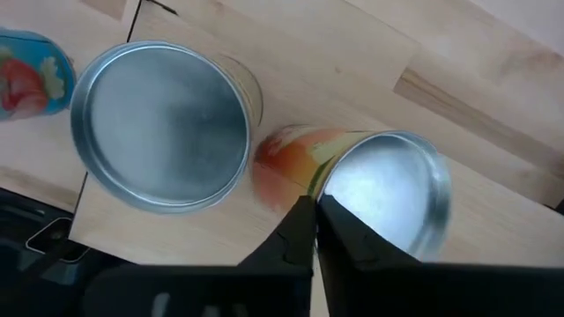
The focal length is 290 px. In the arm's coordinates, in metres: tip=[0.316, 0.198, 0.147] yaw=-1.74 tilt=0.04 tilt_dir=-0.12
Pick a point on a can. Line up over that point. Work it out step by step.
Can: at (36, 67)
Spot straight below the gripper: (297, 126)
Error right in the image ≈ -0.189 m
Error up in the image ≈ 0.050 m
Image right, in the arm's axes = (cos(yaw), sin(yaw)) = (cos(-1.74), sin(-1.74)) = (-0.168, -0.986)
Image up, in the arm's axes = (-sin(yaw), cos(yaw)) = (0.986, -0.168)
Move = error right * image right + error up * image up = -0.189 * (-0.168, -0.986) + 0.050 * (0.986, -0.168) = (0.081, 0.178) m
New position = tip + move = (0.316, 0.198) + (0.081, 0.178) = (0.397, 0.376) m
Length of the move = sqrt(0.081^2 + 0.178^2) = 0.196 m
Lined up already (within 0.02 m)? 0.196 >= 0.02, so no
